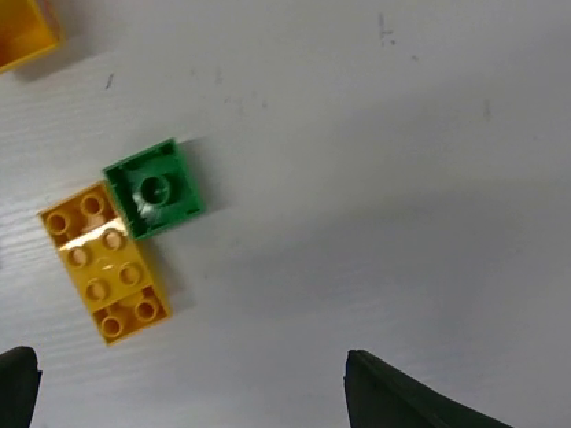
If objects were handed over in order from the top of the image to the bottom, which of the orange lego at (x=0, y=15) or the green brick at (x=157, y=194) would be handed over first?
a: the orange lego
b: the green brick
a: the orange lego
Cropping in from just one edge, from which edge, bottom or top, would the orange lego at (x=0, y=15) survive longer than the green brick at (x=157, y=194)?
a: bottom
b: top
a: bottom
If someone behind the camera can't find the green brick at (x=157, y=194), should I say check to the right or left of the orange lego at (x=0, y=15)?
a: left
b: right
b: right
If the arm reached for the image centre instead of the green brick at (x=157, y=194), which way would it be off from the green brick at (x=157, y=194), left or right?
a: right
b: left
a: right
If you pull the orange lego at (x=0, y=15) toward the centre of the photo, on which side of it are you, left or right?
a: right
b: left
a: right
